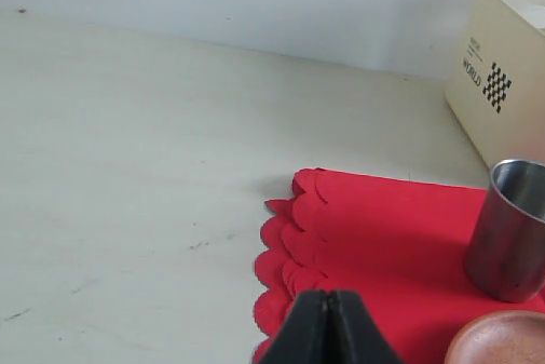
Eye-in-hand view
Question: Is 0.1 meters more than the distance from the fingertips to the cup located at (531, 228)? Return a boolean.
Answer: False

